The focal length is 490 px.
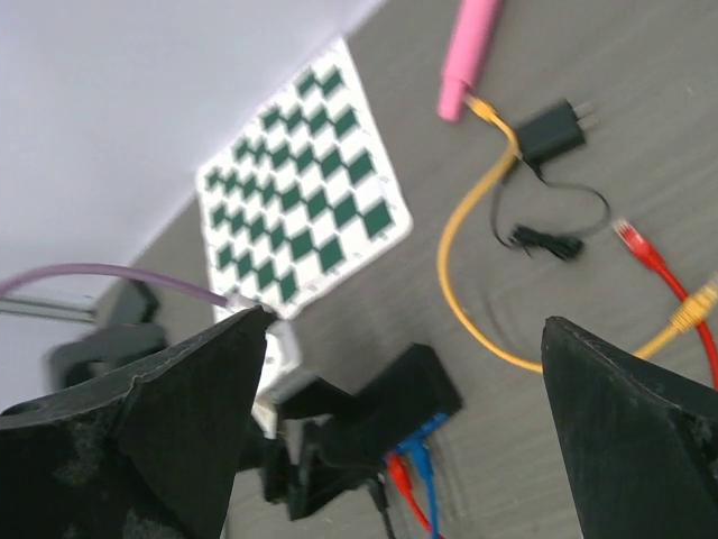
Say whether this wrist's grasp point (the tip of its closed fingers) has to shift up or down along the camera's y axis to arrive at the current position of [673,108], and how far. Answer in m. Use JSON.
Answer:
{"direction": "up", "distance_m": 0.138}

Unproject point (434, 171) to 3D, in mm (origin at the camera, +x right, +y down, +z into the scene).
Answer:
(76, -98, 481)

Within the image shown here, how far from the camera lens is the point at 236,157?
0.75 meters

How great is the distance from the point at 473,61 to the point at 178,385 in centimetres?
43.9

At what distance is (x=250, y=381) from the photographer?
5.70 inches

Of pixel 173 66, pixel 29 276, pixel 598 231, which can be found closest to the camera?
pixel 598 231

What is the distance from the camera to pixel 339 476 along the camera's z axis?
0.38 m

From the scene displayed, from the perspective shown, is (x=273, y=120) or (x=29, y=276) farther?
(x=29, y=276)

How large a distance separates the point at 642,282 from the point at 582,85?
17.7 cm

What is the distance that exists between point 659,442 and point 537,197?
1.154ft

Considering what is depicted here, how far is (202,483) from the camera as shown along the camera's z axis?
112 millimetres

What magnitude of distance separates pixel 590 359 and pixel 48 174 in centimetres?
82.3

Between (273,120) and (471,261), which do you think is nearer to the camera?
(471,261)

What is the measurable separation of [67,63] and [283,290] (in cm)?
37.2

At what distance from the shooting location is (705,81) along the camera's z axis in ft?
1.07

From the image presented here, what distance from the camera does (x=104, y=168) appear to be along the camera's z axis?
756 mm

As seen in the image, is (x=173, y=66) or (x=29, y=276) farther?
(x=29, y=276)

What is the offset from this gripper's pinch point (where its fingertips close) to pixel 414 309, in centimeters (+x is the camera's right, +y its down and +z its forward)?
(4.2, 2.1, 31.3)

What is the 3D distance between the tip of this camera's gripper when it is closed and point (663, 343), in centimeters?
25.4

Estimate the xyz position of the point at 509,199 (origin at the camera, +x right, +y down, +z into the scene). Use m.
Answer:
(0.133, -0.062, 0.416)

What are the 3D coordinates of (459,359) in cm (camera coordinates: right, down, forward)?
(8.8, 7.9, 41.7)

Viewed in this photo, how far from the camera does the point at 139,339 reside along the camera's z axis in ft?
1.09

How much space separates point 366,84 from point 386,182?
14.3 cm

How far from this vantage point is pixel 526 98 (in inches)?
16.77

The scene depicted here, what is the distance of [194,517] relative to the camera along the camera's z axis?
109 millimetres

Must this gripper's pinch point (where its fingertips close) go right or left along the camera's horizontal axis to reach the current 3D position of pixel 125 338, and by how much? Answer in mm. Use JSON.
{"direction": "left", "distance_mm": 162}

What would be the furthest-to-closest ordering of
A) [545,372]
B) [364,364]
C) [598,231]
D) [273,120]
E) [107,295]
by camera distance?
[107,295] > [273,120] > [364,364] > [598,231] > [545,372]
